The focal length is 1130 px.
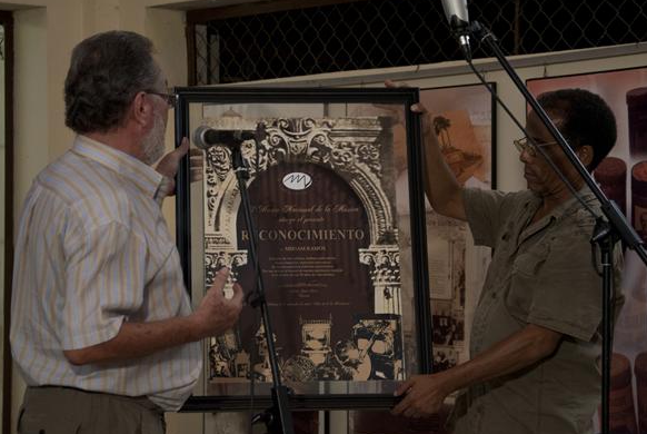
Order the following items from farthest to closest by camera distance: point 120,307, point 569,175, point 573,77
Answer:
1. point 573,77
2. point 569,175
3. point 120,307

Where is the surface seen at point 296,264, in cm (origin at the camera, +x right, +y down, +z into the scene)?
(-7, 12, 279)

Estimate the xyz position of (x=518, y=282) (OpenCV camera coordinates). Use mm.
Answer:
(470, 157, 2714)

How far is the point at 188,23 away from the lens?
5.14 m

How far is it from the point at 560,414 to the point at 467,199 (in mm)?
666

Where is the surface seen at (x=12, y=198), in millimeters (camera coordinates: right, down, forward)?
(-1416, -84, 5133)

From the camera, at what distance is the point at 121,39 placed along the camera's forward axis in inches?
93.7

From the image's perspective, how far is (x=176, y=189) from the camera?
9.07 ft

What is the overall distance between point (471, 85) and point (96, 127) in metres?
2.05

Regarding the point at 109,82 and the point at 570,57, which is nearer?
the point at 109,82

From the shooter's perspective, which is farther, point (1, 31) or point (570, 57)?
point (1, 31)

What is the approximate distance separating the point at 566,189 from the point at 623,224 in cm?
50

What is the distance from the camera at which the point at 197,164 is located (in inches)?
110

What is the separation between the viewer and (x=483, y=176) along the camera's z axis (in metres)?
4.12

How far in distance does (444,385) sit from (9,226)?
2.98 metres

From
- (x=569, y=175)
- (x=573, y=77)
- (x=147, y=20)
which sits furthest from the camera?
(x=147, y=20)

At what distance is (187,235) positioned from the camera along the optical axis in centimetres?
276

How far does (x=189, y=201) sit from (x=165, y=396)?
56 cm

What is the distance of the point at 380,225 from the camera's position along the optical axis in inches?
112

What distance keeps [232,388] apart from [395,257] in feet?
1.70

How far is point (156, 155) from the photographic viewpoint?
8.07 feet

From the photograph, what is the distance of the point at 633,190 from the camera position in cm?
372
